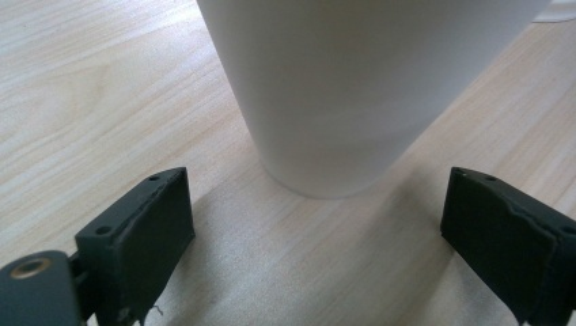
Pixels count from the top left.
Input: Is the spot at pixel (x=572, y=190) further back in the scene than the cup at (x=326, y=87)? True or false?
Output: True
